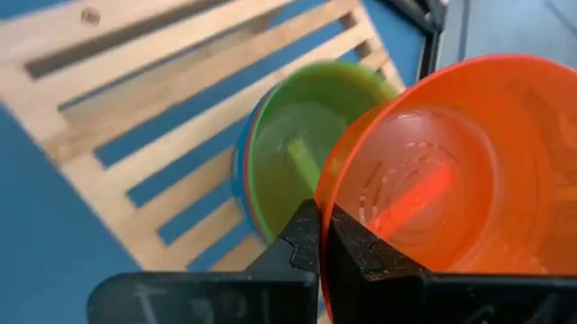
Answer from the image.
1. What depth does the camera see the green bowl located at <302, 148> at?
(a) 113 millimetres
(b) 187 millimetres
(b)
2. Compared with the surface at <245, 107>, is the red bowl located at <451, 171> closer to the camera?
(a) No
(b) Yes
(b)
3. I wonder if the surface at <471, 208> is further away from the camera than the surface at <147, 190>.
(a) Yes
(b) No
(b)
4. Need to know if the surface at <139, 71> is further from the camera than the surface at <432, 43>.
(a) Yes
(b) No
(b)
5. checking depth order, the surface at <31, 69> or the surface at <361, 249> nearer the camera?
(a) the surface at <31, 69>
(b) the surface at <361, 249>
(b)
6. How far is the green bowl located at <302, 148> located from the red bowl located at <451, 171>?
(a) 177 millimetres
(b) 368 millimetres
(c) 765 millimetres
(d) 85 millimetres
(d)
